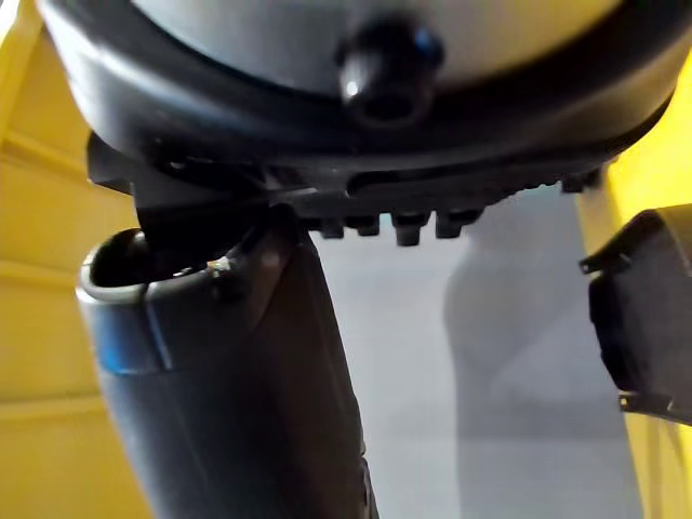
Is the spot at column 140, row 218 more than 2 inches from where the picture was taken?
=> yes
Straight-line distance, the spot at column 553, row 146 to the spot at column 152, row 426? No need to be exact.
=> 4 inches
What is the depth value of the spot at column 228, row 315? No need to be exact.
=> 2 inches
